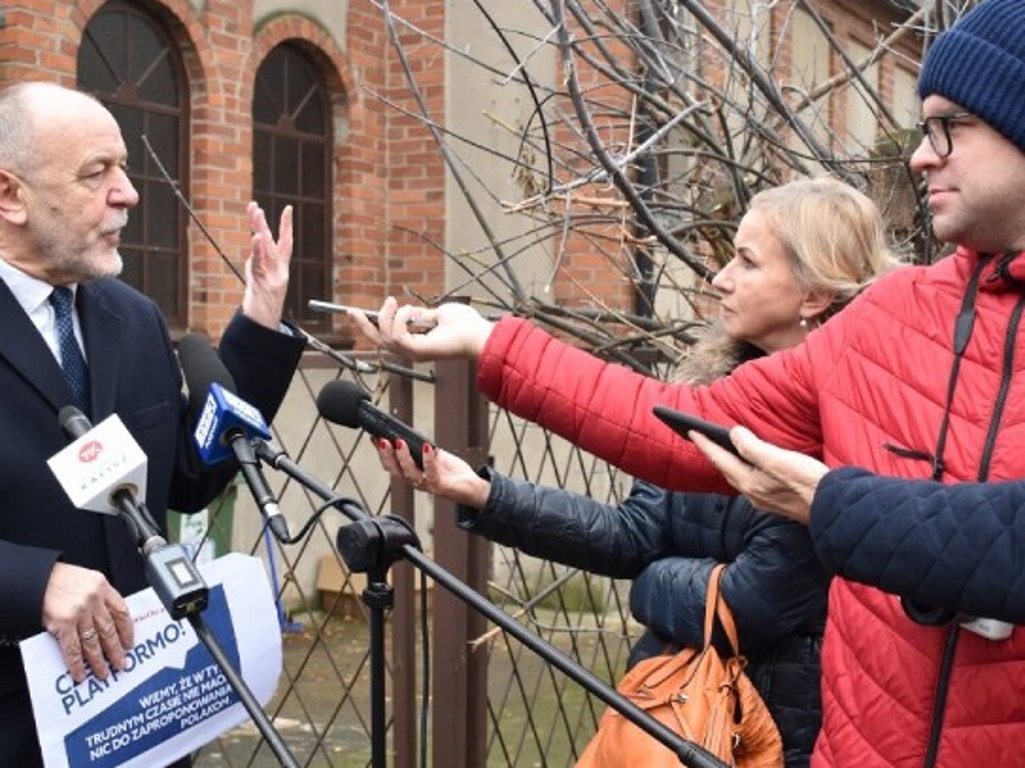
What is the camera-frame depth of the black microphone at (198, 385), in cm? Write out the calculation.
Edges: (208, 338), (213, 553)
True span across the line of sight ≈ 33.1 cm
Span in pixels = sqrt((213 - 208)^2 + (553 - 338)^2) = 215 px
Focal length ≈ 1490 px
Distance = focal length * true span / span in pixels = 1490 * 33.1 / 215 = 229.4 cm
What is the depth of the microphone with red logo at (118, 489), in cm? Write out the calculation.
Edges: (63, 409), (195, 616)
True span across the line of sight ≈ 35.9 cm
Span in pixels = sqrt((195 - 63)^2 + (616 - 409)^2) = 246 px
Distance = focal length * true span / span in pixels = 1490 * 35.9 / 246 = 217.4 cm
